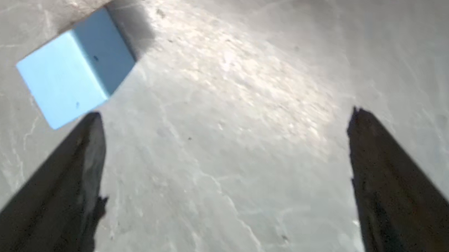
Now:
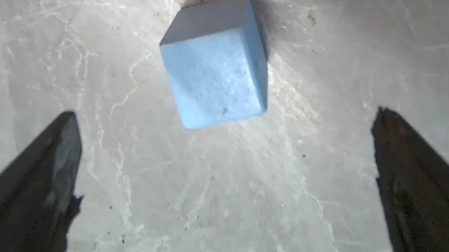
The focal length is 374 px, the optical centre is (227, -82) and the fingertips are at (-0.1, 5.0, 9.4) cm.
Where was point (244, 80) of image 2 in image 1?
[87, 74]
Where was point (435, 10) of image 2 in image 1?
out of view
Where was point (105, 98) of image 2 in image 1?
[16, 131]
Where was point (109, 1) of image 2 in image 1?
[1, 44]
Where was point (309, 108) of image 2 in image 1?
[180, 93]
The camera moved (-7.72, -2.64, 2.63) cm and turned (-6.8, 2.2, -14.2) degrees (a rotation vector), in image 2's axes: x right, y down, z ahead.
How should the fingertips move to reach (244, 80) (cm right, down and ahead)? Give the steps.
Same point in image 1: (87, 74)
Lens distortion: small
Without the rotation = (87, 74) rotated by (6.8, -2.2, 14.2) degrees = (48, -13)
Parallax in x = 48 − 244 = -196 px
Pixels from centre = 48 − 227 = -179 px
Depth = (focal length × move right − pixels from centre × move ahead) / parallax = (374 × (-7.72) − (-179) × 2.63) / (-196) = (-2887.28 − (-470.77)) / (-196) = -2416.51 / (-196) = 12.3 cm
Right of the camera ≈ 0.5 cm
Down from the camera ≈ 5.0 cm
Offset = (right, down, depth) − fingertips = (0.5, 5.0, 12.3) − (-0.1, 5.0, 9.4) = (0.6, 0.0, 2.9) cm
If I closed now, would that point be between the fingertips? no
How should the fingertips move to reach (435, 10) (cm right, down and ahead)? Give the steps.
Same point in image 1: out of view, so can't triangulate
Estimated depth ≈ 14.1 cm
Right of the camera ≈ 7.9 cm
Down from the camera ≈ 3.3 cm
Offset = (right, down, depth) − fingertips = (7.9, 3.3, 14.1) − (-0.1, 5.0, 9.4) = (8.0, -1.7, 4.7) cm
If I closed now, would that point be between the fingertips? no
